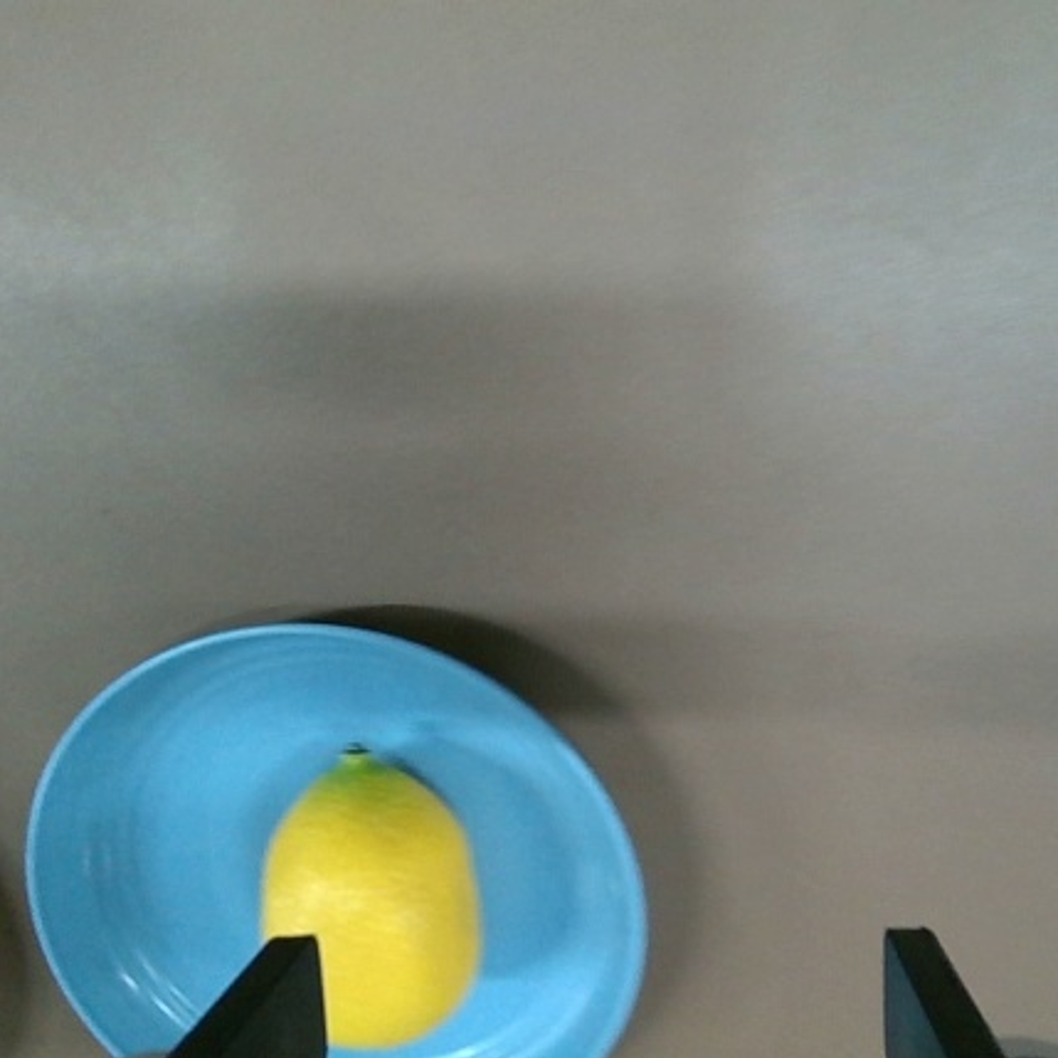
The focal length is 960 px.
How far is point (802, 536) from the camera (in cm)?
29.1
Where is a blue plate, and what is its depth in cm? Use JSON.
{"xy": [146, 812], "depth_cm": 31.3}
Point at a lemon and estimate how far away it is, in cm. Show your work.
Position in the image: (371, 901)
Opposite edges: (305, 790), (446, 1016)
Size in the image = √((446 − 305)² + (1016 − 790)²) = 266 px
True size ≈ 7.9 cm
Distance = focal length × true size / size in the image = 960 × 7.9 / 266 = 28.5 cm
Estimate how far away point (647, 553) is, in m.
0.295
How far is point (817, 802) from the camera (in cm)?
31.7
